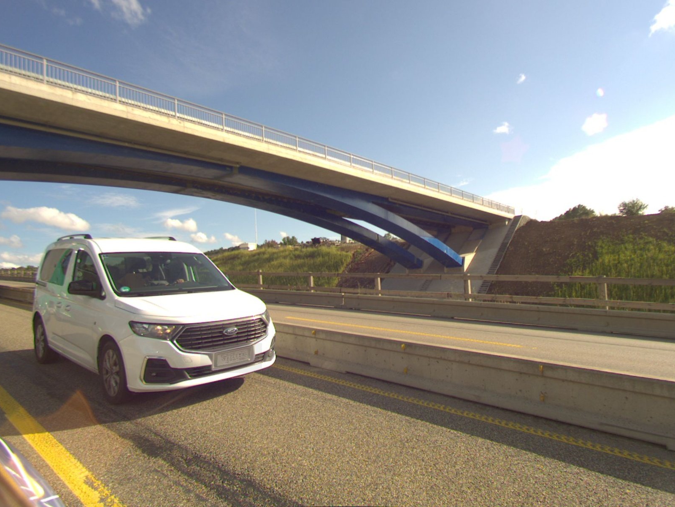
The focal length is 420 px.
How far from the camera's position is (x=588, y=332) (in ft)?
30.6

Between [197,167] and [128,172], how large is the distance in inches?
210

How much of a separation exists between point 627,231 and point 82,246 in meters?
47.2

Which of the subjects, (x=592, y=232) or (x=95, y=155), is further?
(x=592, y=232)

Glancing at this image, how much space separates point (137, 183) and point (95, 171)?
2.30 meters

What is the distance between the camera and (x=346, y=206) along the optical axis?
32178 millimetres

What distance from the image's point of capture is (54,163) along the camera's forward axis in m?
19.5

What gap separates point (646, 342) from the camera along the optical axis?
7954mm

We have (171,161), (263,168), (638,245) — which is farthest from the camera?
(638,245)

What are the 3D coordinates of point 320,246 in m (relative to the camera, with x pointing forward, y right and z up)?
(71.60, -2.78, 1.25)

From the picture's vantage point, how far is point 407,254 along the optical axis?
4684 centimetres

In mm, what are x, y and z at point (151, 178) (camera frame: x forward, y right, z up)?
(25374, -11047, 4321)

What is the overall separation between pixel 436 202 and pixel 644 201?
47.9m

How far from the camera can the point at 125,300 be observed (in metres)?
5.06

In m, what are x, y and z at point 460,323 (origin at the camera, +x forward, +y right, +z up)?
(10.82, 3.18, -1.77)

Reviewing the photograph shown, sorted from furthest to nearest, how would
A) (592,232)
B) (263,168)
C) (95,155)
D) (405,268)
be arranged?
1. (405,268)
2. (592,232)
3. (263,168)
4. (95,155)

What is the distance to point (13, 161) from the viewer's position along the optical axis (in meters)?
21.0

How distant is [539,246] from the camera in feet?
144

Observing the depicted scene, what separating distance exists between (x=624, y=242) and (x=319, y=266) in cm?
3780

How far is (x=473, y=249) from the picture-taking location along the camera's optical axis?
48.7 meters

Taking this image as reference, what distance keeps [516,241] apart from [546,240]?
3.22 metres

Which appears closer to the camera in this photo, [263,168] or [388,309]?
[388,309]

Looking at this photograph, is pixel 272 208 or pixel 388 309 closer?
pixel 388 309
